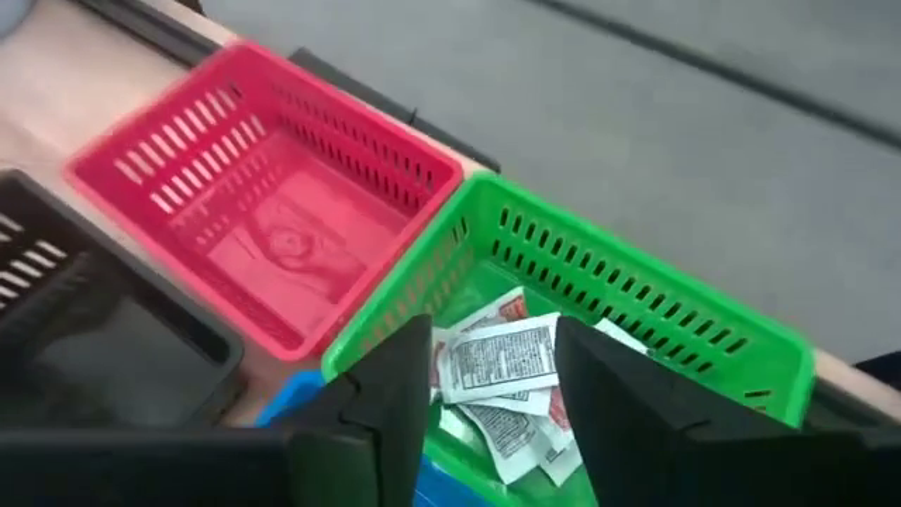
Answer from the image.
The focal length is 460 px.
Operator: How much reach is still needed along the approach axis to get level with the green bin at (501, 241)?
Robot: 12.0 cm
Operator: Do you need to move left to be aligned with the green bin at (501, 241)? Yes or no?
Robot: no
